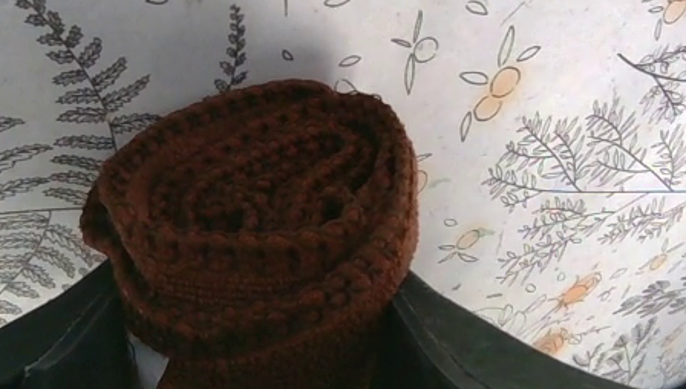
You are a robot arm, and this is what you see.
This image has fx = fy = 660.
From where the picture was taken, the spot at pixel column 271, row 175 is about 0.119 m away.
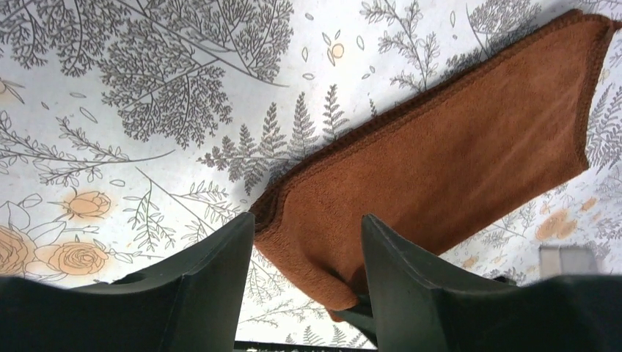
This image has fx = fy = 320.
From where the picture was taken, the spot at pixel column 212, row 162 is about 0.184 m away.
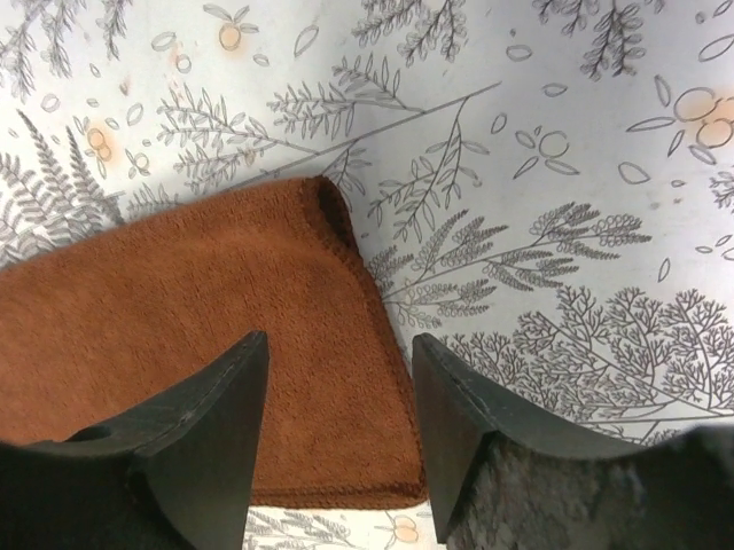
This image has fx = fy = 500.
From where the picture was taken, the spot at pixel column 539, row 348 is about 0.178 m away.
